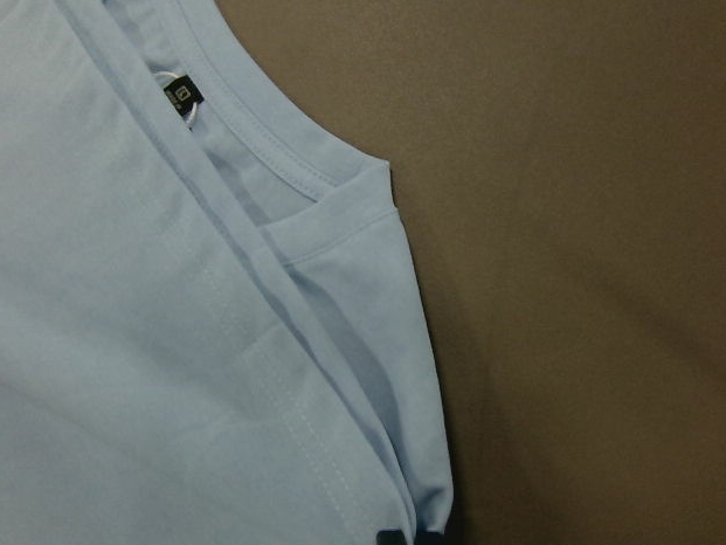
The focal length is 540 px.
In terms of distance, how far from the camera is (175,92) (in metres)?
0.23

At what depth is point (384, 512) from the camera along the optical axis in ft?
0.55

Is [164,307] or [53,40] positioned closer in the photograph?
[164,307]

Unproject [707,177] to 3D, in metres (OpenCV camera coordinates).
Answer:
(0.109, -0.030, 0.171)

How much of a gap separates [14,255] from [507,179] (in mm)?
203

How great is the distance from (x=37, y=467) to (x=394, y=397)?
141 mm

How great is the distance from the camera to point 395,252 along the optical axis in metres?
0.19

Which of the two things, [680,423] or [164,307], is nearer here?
[680,423]

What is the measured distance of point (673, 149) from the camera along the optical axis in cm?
17.5

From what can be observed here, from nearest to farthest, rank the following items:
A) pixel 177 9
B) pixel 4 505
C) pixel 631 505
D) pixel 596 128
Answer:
pixel 631 505 < pixel 596 128 < pixel 4 505 < pixel 177 9

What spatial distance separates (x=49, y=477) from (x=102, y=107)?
5.98 inches

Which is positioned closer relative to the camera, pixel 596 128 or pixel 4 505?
pixel 596 128

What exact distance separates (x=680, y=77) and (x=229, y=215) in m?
0.17

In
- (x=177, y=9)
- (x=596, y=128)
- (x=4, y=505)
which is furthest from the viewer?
(x=177, y=9)

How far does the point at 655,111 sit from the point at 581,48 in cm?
3.4

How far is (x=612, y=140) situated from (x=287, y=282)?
12.2cm

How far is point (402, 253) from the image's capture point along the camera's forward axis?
0.19 metres

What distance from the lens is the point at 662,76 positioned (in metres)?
0.18

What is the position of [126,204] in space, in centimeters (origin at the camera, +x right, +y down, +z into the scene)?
(-9.6, -2.8, 22.0)

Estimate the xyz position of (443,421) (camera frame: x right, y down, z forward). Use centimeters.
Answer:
(2.6, 4.8, 17.4)

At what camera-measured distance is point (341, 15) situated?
0.21 meters

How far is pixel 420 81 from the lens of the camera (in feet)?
0.66

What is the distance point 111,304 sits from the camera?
21.2cm
